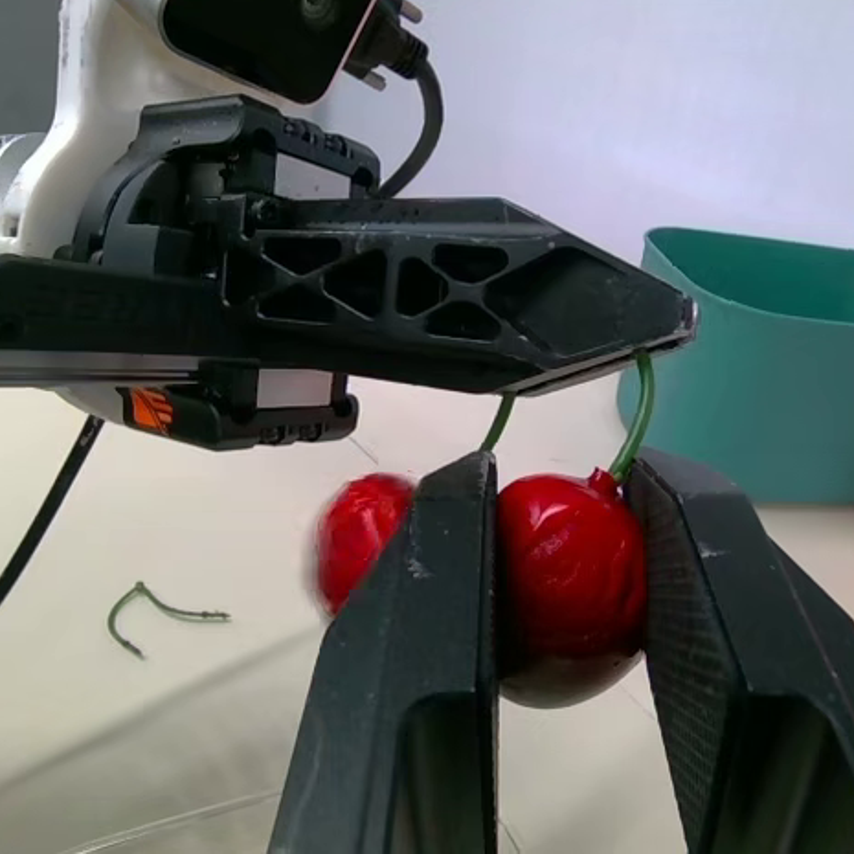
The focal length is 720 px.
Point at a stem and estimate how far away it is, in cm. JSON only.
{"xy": [625, 460], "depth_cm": 8.8}
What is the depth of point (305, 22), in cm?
13.8
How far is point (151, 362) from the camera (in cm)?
10.9
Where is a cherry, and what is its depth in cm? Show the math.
Position in the image: (362, 515)
Edge pixels: (318, 584), (391, 474)
Apparent size = sqrt((391 - 318)**2 + (584 - 474)**2) = 132 px
Real size ~ 1.9 cm
Distance from the camera = focal length * real size / apparent size = 720 * 1.9 / 132 = 10.4 cm
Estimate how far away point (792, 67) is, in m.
0.698
